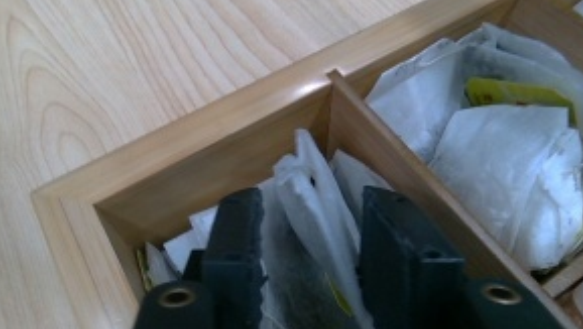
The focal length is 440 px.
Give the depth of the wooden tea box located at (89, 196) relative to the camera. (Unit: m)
About 0.097 metres
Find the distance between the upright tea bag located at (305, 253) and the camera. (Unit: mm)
About 121 millimetres
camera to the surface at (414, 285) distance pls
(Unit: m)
About 0.067 metres
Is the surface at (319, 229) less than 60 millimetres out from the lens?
No
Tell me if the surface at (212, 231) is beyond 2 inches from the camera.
Yes
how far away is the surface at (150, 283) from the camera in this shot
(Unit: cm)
About 10.5 centimetres
